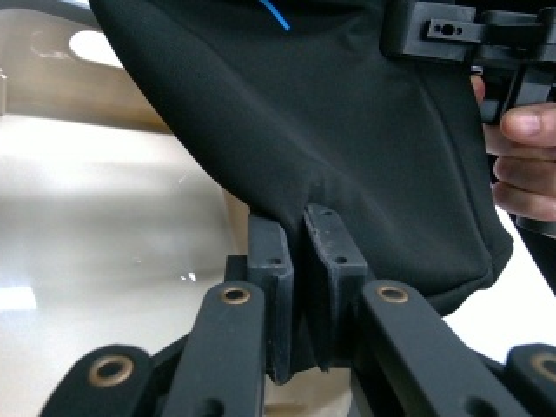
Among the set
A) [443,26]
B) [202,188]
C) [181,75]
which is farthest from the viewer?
[202,188]

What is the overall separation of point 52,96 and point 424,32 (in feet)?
0.780

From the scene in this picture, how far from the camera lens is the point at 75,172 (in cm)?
25.6

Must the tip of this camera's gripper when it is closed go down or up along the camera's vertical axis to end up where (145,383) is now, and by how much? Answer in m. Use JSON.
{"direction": "down", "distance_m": 0.017}

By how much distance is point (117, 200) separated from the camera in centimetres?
26.6

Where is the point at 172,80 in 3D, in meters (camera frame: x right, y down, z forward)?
(-0.028, -0.033, 0.097)

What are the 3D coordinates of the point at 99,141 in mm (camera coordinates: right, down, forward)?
(-135, -51, 278)

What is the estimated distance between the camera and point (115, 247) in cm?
25.1

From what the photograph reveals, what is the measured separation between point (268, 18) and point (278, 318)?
0.134 meters

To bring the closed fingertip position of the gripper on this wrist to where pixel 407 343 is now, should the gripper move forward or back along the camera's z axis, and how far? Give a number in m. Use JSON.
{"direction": "back", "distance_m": 0.054}

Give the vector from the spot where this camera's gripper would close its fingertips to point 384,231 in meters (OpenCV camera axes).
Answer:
(0.037, 0.001, 0.032)

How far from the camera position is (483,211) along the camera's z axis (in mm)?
188

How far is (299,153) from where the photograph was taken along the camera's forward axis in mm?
117

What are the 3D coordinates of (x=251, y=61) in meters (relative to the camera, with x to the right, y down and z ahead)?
(-0.011, -0.060, 0.154)

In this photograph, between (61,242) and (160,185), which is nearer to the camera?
(61,242)

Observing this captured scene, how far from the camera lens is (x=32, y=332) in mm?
201

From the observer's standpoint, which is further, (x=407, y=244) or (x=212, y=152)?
(x=407, y=244)

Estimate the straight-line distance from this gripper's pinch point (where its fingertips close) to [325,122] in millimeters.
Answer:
68

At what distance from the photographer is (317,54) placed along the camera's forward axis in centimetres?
17.0

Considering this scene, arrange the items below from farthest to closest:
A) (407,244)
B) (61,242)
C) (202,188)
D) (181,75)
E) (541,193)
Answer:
(202,188) → (61,242) → (541,193) → (407,244) → (181,75)

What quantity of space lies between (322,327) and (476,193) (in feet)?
0.462

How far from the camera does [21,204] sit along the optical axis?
0.227 metres

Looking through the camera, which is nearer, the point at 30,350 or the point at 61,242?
the point at 30,350

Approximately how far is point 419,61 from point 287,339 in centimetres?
16.2

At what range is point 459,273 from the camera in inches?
6.56

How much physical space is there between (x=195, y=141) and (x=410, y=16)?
13.4 cm

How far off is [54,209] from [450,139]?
0.238 m
